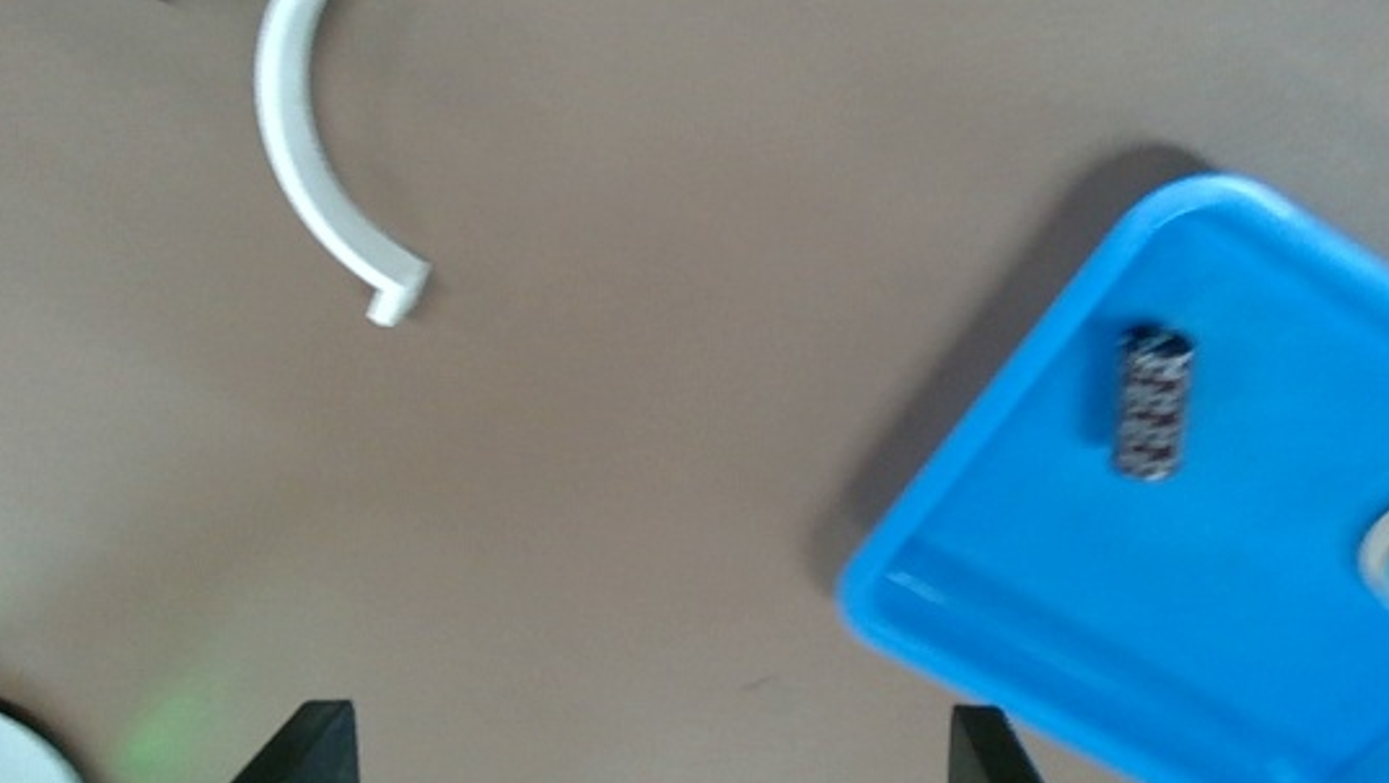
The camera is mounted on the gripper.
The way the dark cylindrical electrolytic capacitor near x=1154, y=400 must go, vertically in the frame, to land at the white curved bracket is up.
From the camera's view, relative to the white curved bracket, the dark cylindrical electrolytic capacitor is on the right.
